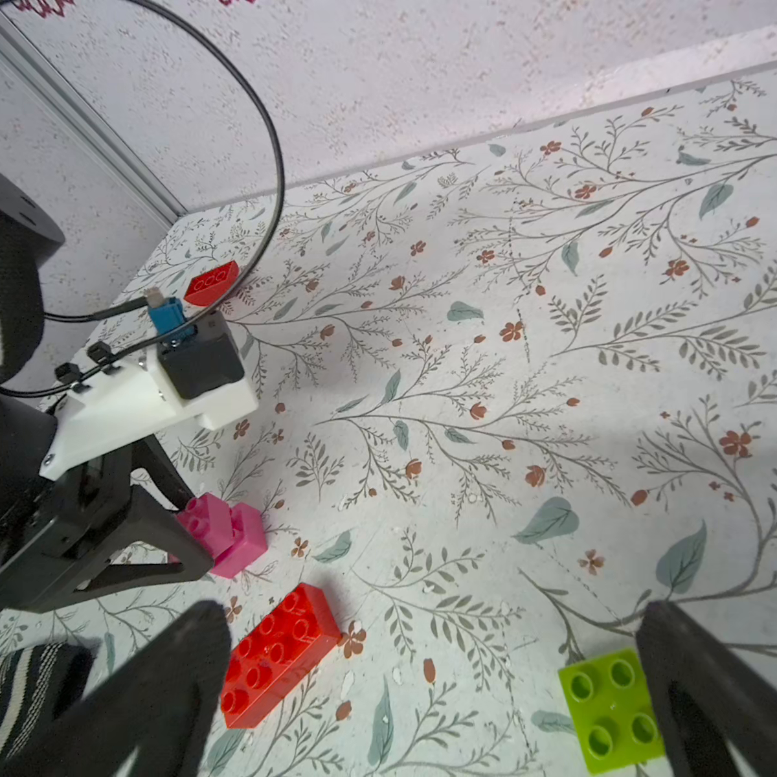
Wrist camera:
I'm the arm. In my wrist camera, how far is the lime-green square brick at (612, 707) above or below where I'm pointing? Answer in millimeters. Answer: down by 87
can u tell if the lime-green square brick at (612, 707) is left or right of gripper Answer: right
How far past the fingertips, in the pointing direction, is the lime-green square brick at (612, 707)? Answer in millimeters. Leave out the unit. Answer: 32
